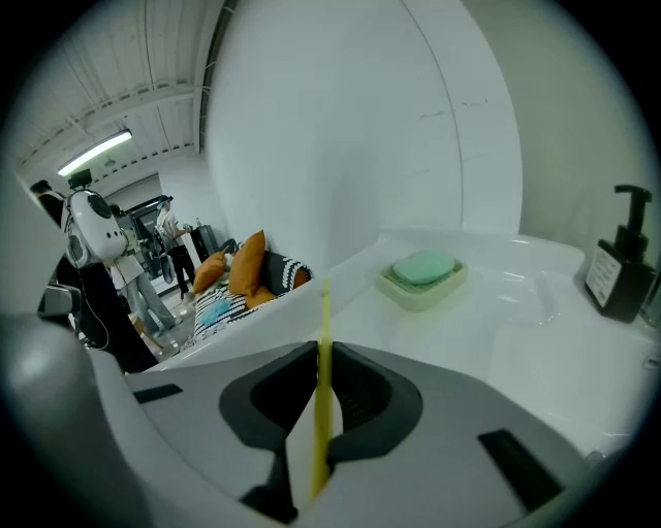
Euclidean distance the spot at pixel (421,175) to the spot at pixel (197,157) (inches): 161.6
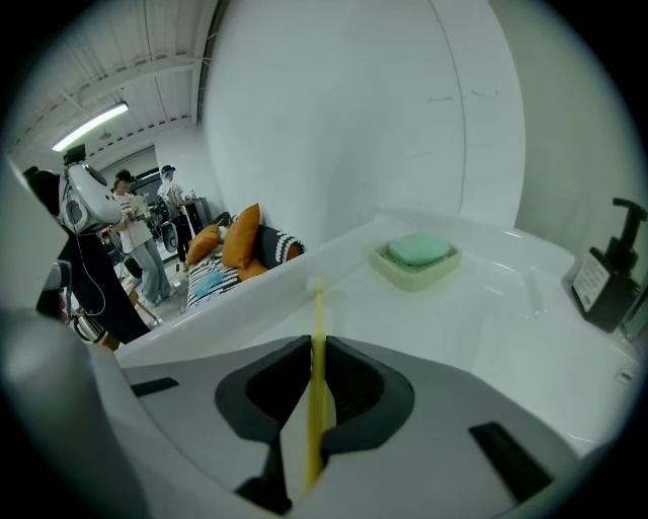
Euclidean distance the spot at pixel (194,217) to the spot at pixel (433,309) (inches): 143.0
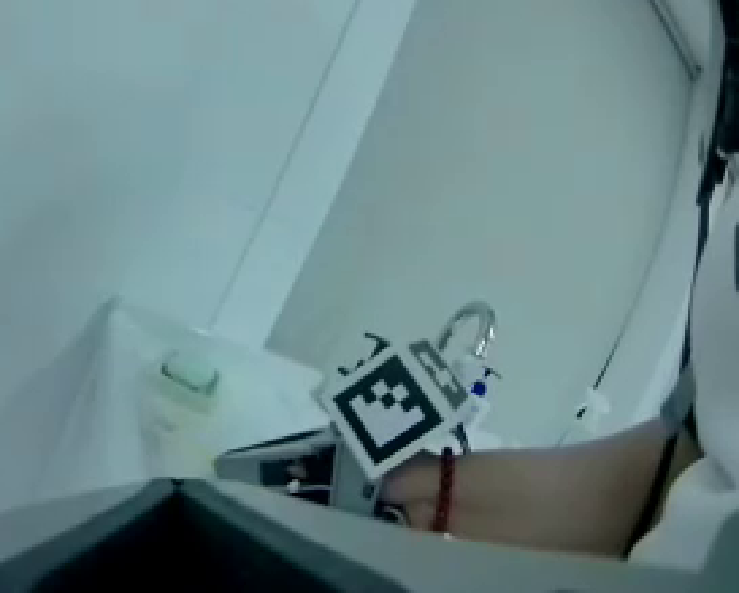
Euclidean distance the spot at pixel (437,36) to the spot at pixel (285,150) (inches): 22.3
